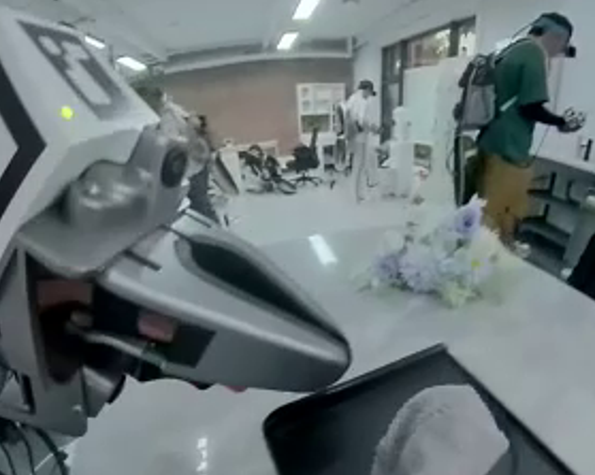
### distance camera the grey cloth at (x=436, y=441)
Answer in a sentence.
The depth is 0.08 m.

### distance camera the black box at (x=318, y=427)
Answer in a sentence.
The depth is 0.17 m.

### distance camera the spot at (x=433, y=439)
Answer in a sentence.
The depth is 0.08 m.

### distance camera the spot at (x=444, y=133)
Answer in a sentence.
The depth is 3.26 m.

